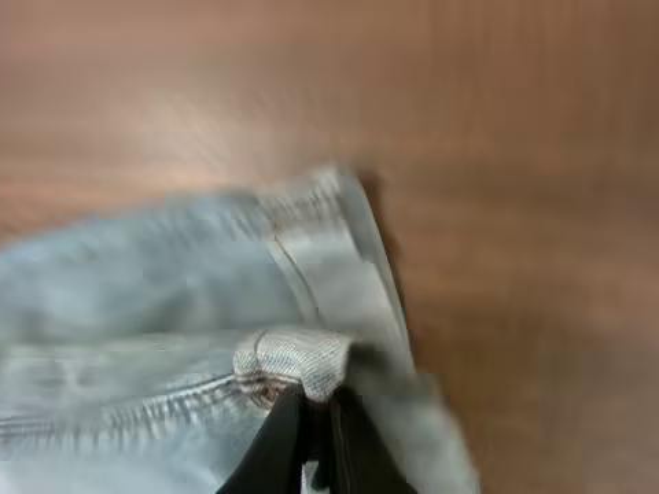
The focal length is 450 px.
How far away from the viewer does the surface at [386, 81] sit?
The depth is 15.2 centimetres.

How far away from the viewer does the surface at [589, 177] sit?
The depth is 13.4 centimetres.

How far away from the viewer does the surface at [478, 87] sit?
The depth is 14.2 centimetres.

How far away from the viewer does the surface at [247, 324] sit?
The depth is 17.8 centimetres.

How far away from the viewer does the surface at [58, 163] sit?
The depth is 20.8 centimetres.

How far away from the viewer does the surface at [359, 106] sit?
The depth is 15.6 centimetres.

